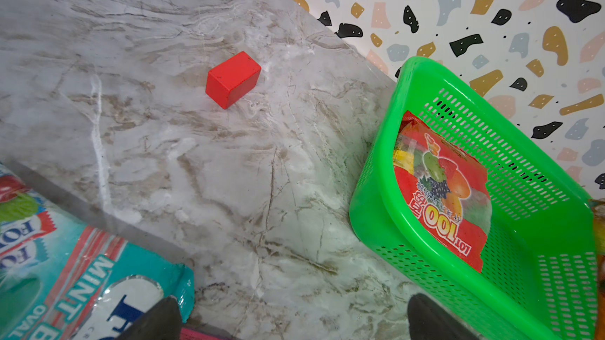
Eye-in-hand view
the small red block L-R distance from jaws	0.062 meters left.
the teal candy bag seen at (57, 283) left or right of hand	Left.
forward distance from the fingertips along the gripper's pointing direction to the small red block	0.195 meters.
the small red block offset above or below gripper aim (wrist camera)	0.062 meters up.
